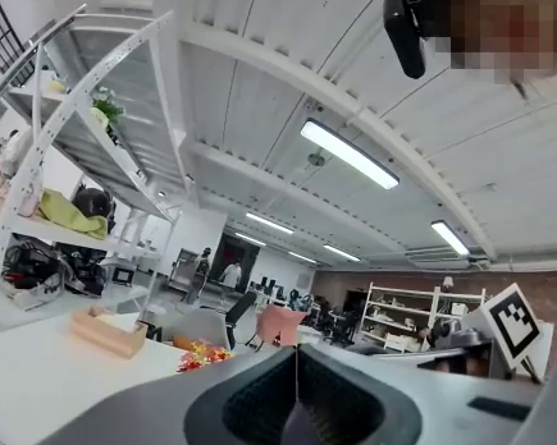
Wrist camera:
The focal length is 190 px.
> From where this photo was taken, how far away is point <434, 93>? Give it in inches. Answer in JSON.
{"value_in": 47.8}
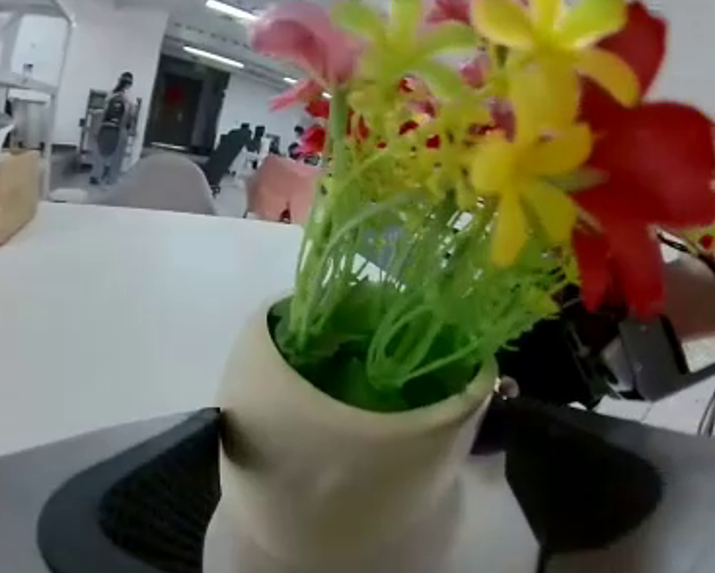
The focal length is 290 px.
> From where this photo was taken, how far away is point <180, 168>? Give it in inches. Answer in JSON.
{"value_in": 35.8}
